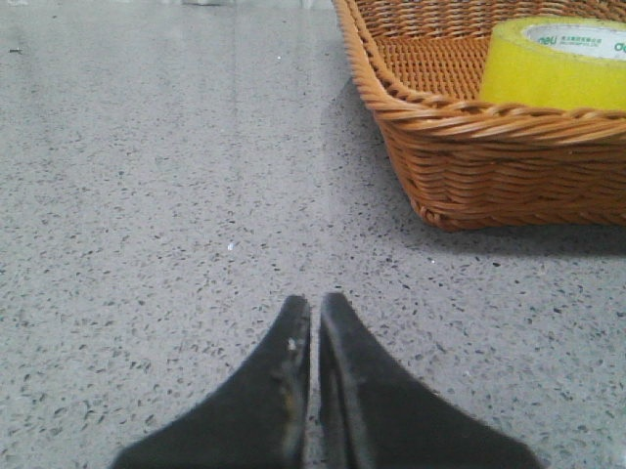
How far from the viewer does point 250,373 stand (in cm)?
7.5

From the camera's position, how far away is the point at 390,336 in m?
0.171

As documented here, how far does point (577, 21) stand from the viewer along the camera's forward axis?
0.964ft

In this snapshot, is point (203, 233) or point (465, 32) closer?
point (203, 233)

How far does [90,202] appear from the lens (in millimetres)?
234

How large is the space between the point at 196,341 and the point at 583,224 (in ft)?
0.595

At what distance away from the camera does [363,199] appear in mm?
241

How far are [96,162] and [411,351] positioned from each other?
19.8 cm

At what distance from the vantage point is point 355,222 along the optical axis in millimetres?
226

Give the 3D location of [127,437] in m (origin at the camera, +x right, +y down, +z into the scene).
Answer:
(-0.053, 0.063, 0.138)

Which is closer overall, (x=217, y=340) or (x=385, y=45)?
(x=217, y=340)

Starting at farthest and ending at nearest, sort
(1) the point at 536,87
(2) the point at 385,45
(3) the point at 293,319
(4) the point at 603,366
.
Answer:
(2) the point at 385,45, (1) the point at 536,87, (4) the point at 603,366, (3) the point at 293,319

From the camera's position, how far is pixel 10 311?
176 millimetres

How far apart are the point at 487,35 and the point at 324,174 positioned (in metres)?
0.274

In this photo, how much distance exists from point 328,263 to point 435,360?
2.35 inches

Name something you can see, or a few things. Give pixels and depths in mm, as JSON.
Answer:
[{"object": "brown basket", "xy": [489, 166], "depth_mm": 183}]

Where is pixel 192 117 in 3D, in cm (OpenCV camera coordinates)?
(-8.0, -6.4, 31.9)

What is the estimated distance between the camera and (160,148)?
28.3cm
